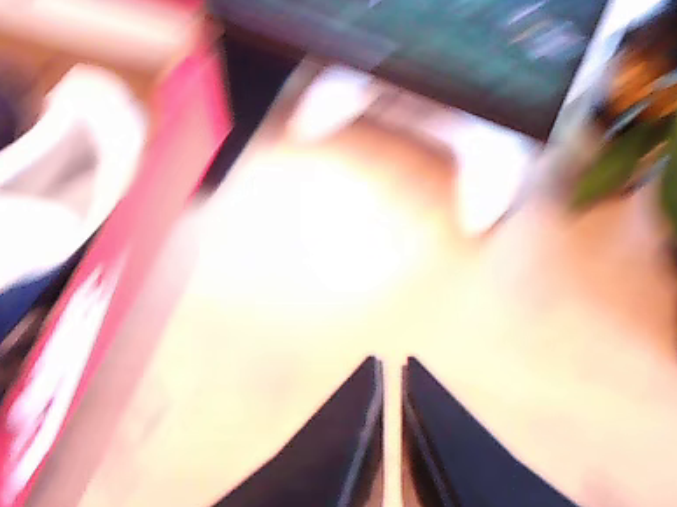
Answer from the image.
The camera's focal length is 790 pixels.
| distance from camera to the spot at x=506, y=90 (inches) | 15 |
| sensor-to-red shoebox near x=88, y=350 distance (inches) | 16 |
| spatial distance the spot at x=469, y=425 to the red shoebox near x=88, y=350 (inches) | 13 |
